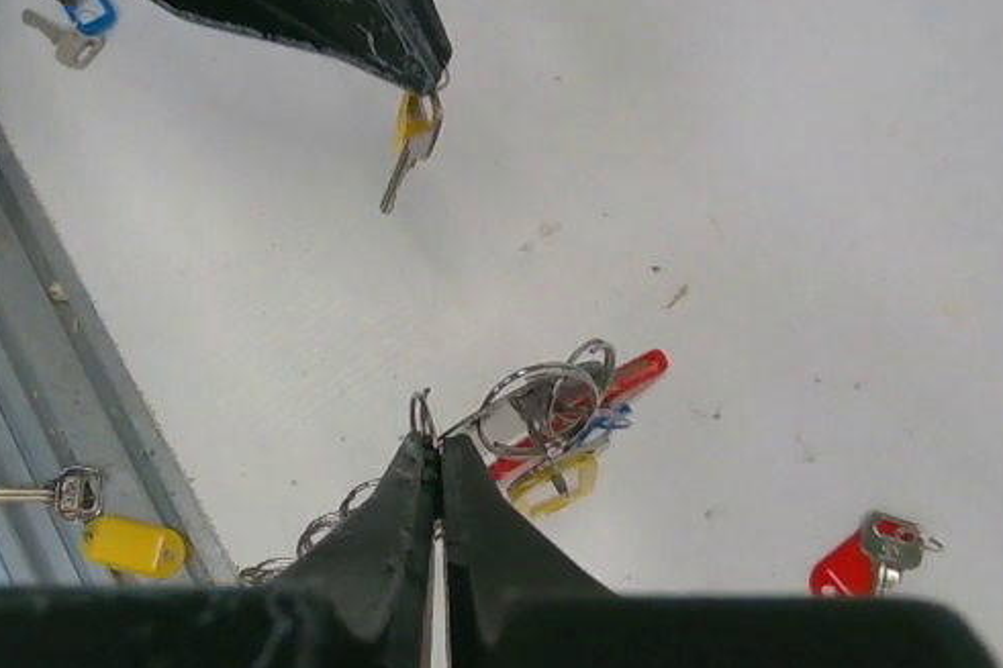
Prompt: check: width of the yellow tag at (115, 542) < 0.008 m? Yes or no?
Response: No.

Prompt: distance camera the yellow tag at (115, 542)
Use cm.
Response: 35.1 cm.

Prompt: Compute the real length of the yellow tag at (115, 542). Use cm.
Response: 4.7 cm.

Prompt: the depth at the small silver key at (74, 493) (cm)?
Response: 36.0 cm.

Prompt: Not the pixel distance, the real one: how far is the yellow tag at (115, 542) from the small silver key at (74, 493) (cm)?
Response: 3.1 cm.

